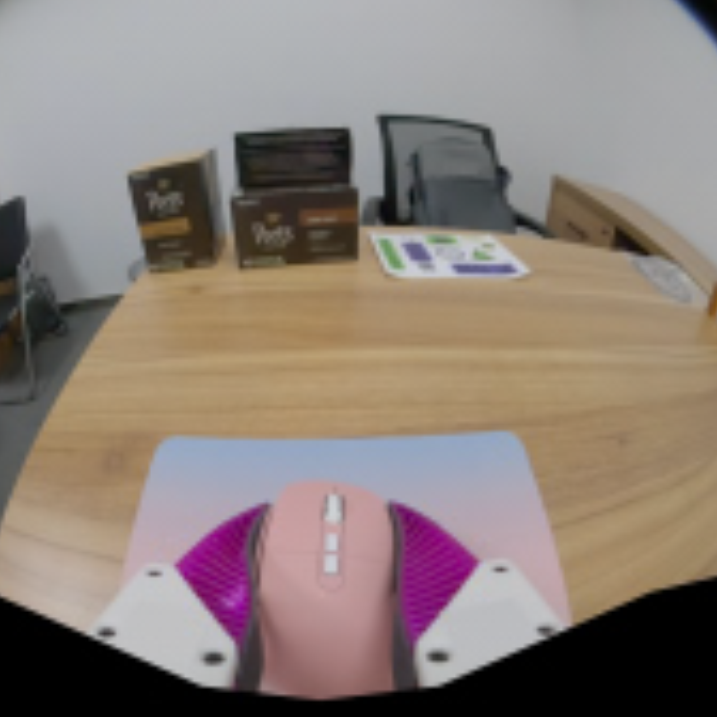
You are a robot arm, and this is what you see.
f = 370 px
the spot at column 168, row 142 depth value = 1277 millimeters
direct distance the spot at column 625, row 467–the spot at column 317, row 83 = 1592 millimeters
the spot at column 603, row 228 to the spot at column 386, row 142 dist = 776 millimeters
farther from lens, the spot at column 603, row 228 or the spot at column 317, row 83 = the spot at column 317, row 83
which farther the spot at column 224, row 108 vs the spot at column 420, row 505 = the spot at column 224, row 108
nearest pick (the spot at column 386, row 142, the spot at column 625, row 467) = the spot at column 625, row 467
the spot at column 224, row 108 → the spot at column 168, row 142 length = 294 millimeters
